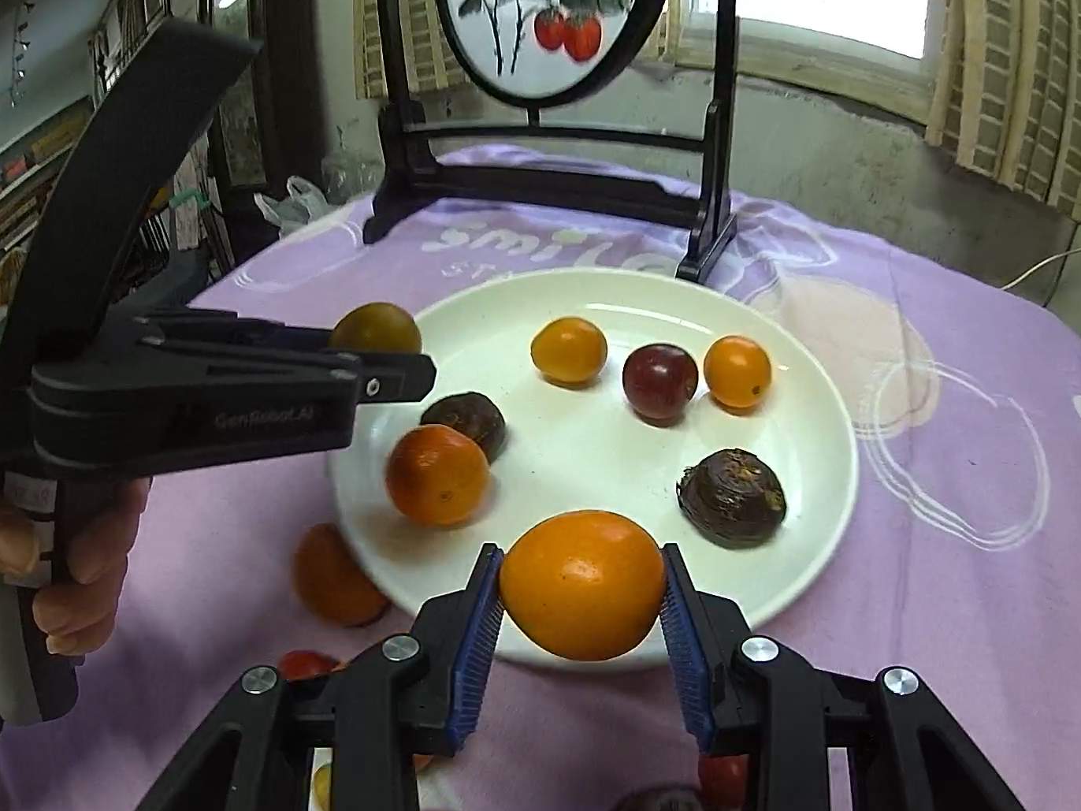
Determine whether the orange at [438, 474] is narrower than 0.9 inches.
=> nope
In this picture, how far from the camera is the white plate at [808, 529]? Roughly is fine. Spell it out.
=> seven inches
